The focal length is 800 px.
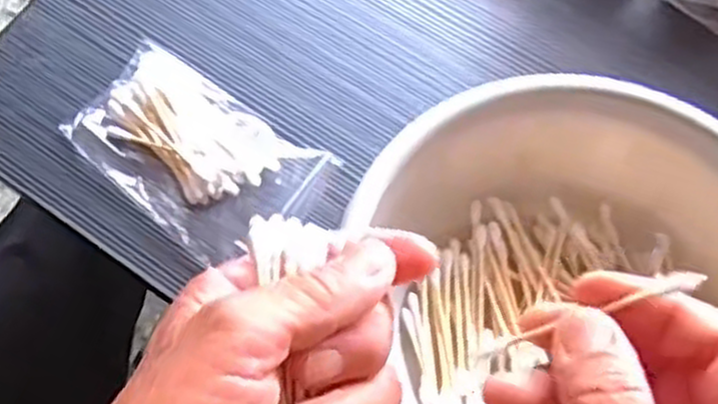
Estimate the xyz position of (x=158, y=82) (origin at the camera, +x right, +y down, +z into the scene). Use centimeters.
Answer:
(-9.8, -5.8, 37.9)

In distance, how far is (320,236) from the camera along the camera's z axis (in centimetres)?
27.2

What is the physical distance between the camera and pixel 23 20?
39.3cm

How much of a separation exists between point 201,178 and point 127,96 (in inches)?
2.27

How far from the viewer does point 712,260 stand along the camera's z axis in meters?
0.371

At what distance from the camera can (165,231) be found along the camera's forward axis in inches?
14.30

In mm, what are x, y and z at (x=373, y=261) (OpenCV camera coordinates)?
(3, 18, 251)

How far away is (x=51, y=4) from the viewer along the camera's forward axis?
39.9 cm

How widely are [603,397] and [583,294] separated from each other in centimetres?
3.8

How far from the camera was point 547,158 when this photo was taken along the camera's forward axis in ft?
1.255

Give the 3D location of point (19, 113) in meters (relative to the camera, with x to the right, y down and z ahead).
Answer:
(-0.168, -0.044, 0.374)

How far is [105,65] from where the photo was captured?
39.7cm

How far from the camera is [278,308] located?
0.227 meters

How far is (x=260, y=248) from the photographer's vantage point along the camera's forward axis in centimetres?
25.0
